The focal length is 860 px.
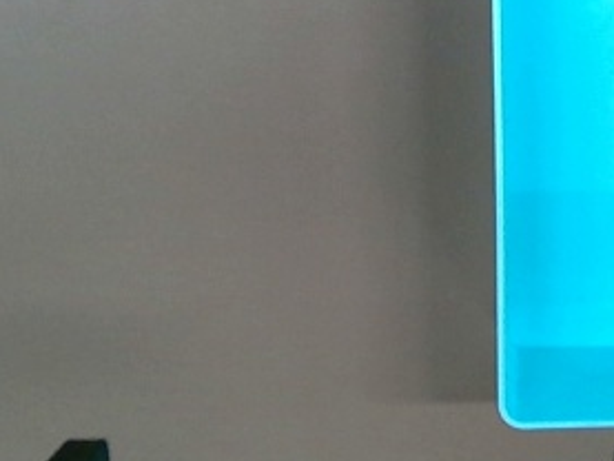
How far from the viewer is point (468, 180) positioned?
0.571m

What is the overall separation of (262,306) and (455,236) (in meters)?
0.144

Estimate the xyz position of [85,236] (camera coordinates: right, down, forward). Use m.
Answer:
(-0.152, 0.002, 0.627)

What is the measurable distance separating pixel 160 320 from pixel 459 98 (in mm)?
262

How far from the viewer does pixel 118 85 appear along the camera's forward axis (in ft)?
1.957

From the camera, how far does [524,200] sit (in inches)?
22.34

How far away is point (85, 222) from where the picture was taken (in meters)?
0.625

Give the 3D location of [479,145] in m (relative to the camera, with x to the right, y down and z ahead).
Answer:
(0.116, -0.057, 0.564)

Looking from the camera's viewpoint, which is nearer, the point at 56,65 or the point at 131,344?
the point at 56,65

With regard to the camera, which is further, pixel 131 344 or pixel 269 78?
pixel 131 344

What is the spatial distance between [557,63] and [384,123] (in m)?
0.121

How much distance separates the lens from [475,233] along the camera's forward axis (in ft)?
1.900

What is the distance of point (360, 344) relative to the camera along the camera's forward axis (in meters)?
0.612

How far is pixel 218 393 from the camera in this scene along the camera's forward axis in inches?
25.16

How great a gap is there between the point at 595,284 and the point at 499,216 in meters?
0.137

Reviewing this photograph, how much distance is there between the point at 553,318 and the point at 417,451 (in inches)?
5.41

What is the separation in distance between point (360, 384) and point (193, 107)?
22.5 centimetres

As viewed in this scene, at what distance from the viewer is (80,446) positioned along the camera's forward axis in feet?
0.516

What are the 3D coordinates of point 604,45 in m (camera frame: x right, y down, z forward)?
(0.193, -0.121, 0.533)

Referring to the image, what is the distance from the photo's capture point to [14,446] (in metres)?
0.676
